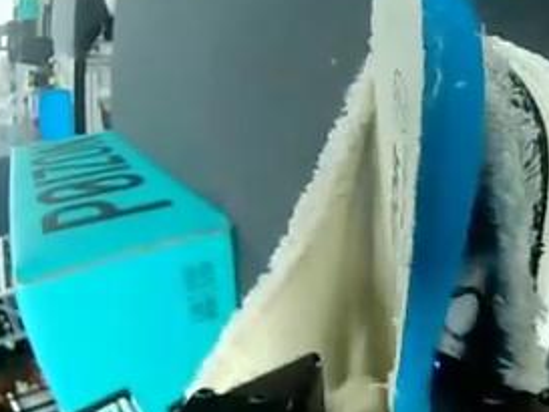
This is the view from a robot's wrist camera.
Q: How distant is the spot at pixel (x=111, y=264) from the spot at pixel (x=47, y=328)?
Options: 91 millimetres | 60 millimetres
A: 60 millimetres
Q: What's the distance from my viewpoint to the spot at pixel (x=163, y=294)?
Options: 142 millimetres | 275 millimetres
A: 275 millimetres
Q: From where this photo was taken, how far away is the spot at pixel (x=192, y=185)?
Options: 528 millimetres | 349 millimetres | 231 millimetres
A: 349 millimetres
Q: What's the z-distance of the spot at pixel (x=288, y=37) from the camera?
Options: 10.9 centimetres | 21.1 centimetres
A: 21.1 centimetres
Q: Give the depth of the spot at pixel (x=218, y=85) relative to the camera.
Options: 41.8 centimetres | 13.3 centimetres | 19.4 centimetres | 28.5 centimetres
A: 28.5 centimetres
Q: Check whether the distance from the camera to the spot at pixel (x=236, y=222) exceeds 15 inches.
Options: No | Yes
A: No
